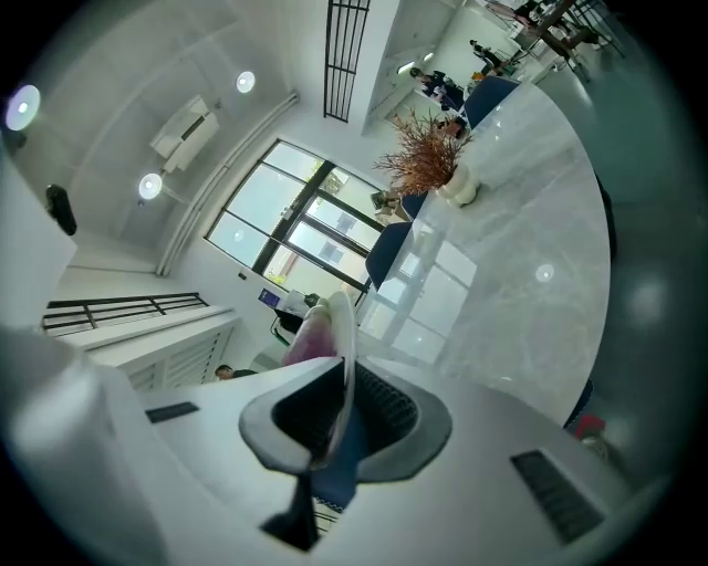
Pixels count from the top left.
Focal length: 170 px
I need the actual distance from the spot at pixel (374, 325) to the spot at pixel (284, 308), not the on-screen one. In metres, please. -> 2.86 metres.
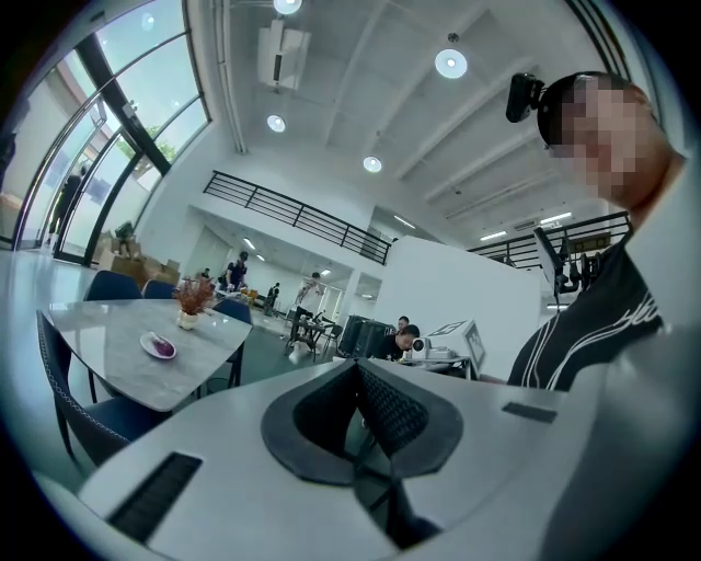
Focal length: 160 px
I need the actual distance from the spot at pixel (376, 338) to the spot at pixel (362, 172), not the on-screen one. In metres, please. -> 5.15 metres.
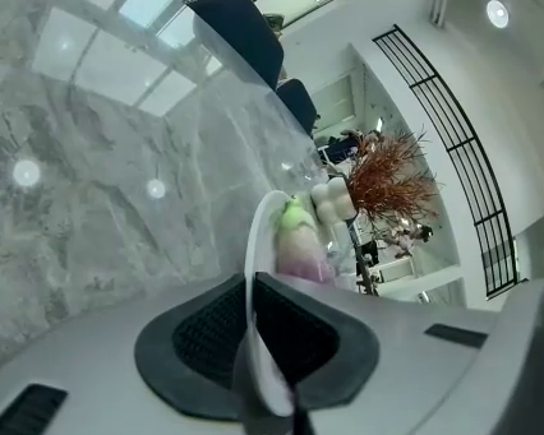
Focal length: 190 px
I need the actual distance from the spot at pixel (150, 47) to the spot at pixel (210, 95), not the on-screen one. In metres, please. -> 0.08 metres.
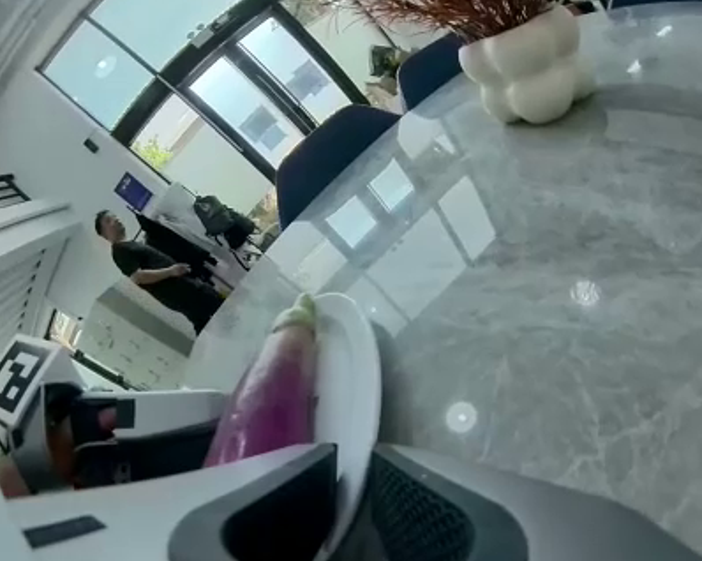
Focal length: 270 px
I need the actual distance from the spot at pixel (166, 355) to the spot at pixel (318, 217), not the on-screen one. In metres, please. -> 3.67 metres.
